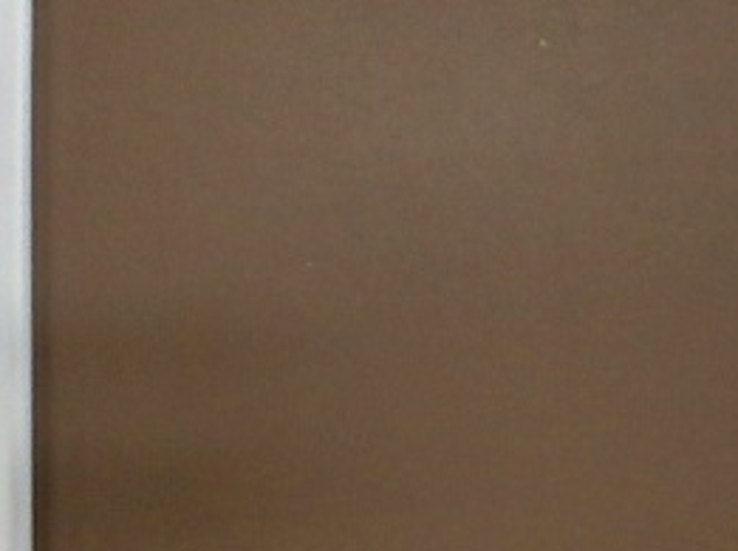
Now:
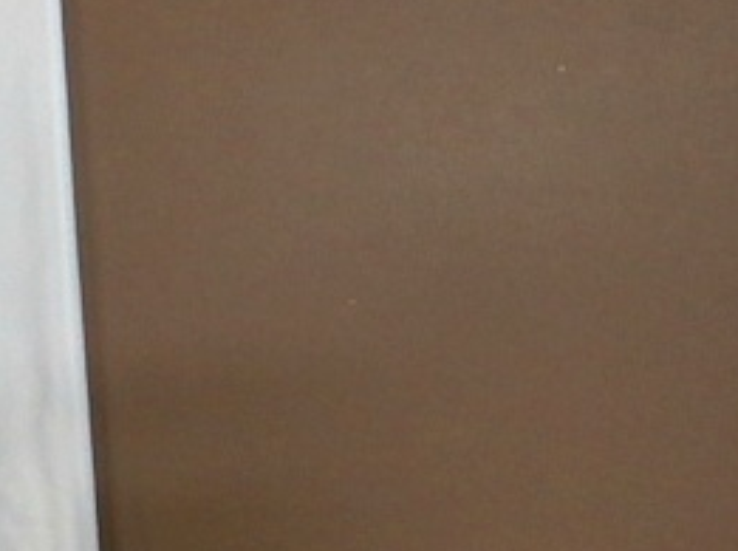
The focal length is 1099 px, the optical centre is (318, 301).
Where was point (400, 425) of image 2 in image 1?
[348, 394]
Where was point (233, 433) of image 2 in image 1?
[178, 390]
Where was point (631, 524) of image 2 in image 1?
[574, 512]
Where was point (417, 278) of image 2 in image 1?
[378, 246]
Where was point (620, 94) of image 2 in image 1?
[600, 75]
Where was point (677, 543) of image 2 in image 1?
[618, 535]
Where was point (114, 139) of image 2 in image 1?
[78, 78]
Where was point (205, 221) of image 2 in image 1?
[165, 170]
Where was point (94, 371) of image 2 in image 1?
[40, 315]
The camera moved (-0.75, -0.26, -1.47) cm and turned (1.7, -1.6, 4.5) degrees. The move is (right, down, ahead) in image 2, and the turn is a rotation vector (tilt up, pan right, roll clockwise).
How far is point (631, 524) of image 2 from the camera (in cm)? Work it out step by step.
In image 1: (574, 512)
Lens distortion: small
Corrected for the turn = (574, 512) rotated by (-1.7, 1.6, -4.5) degrees = (625, 525)
Shift in x = 625 - 631 = -6 px, too small to triangulate
Depth ≈ 63.8 cm
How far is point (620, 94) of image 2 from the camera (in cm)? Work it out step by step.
In image 1: (600, 75)
Lens distortion: small
Corrected for the turn = (600, 75) rotated by (-1.7, 1.6, -4.5) degrees = (614, 85)
Shift in y = 85 - 94 = -9 px, too small to triangulate
Depth ≈ 62.3 cm
